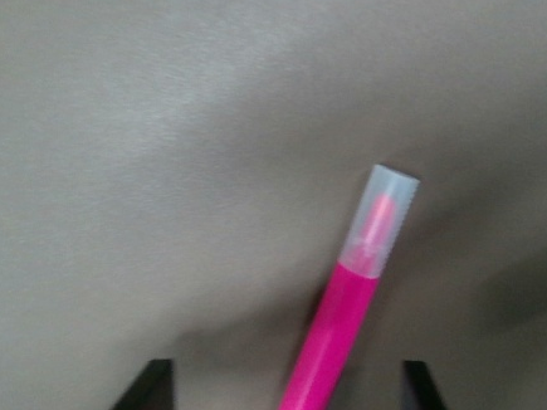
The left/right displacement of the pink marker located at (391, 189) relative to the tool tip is 3 cm to the right.
